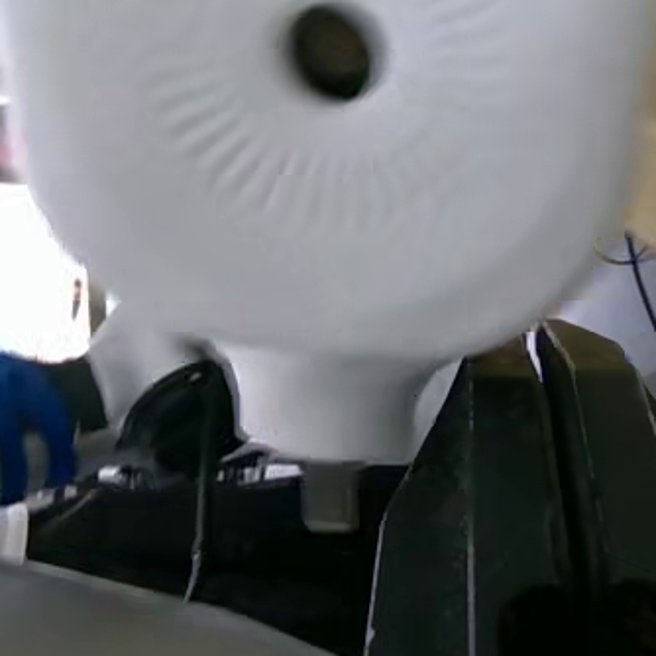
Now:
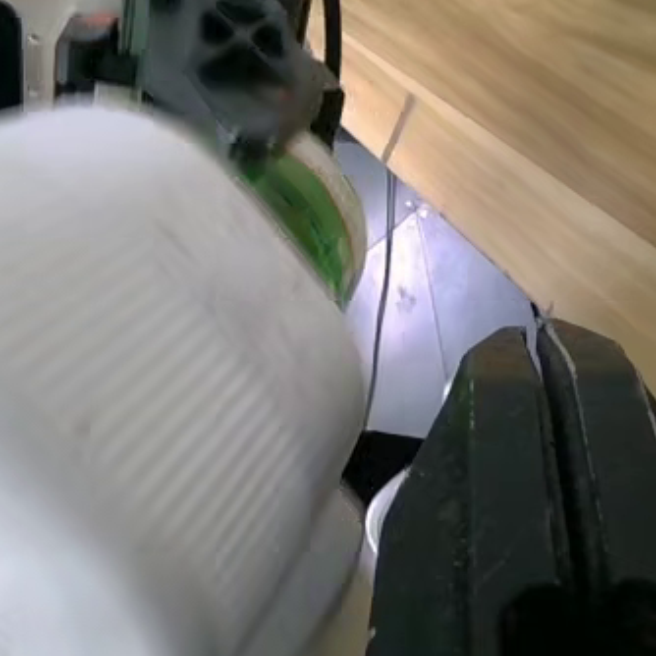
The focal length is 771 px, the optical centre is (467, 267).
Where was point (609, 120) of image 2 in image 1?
out of view
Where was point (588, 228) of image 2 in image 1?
out of view
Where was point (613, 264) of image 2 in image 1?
out of view
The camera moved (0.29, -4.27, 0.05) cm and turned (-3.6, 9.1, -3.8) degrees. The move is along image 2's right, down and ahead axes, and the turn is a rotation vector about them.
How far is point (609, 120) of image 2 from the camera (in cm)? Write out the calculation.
Same point in image 1: out of view, so can't triangulate
Depth by eye ≈ 33.4 cm
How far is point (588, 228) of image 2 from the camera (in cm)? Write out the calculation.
Same point in image 1: out of view, so can't triangulate
Depth by eye ≈ 34.1 cm
